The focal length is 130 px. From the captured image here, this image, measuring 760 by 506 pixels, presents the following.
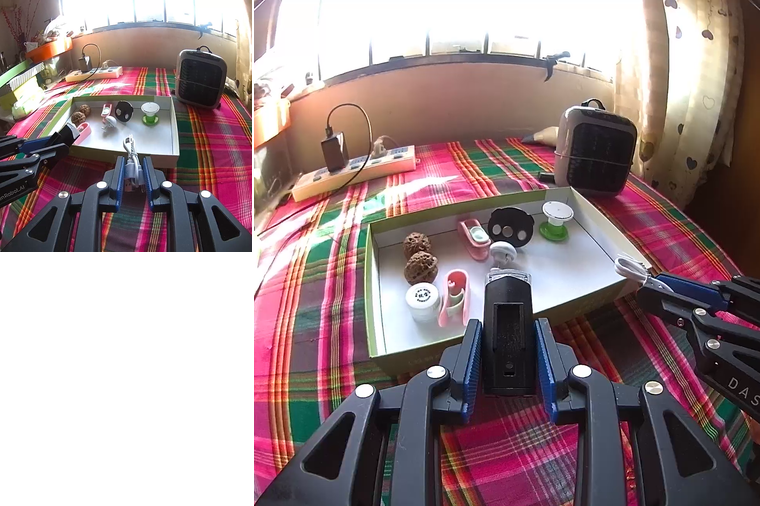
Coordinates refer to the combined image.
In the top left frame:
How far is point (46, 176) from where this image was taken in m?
0.18

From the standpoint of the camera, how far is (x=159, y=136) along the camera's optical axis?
0.22 meters

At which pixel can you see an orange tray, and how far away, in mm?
(49, 50), 438 mm

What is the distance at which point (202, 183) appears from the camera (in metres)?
0.14

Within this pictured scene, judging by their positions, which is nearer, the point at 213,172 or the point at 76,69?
the point at 213,172

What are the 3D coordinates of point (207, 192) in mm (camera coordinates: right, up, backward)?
(52, -42, -60)

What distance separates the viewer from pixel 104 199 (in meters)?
0.07

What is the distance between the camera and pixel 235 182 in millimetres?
128

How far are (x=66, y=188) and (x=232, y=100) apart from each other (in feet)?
1.56

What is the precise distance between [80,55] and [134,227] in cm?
77.1

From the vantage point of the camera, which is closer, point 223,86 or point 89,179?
point 89,179

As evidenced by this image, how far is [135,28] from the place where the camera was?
460mm

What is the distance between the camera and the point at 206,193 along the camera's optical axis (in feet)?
0.20

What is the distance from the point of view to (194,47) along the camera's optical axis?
43.1 centimetres

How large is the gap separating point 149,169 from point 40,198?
18.9 cm

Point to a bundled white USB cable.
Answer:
(132, 161)

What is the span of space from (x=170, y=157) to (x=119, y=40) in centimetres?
59.8

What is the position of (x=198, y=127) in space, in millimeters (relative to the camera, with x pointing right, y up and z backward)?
(145, -3, -223)

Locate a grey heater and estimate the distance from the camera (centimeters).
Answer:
(200, 82), 22.6 centimeters

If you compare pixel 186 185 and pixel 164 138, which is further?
pixel 164 138
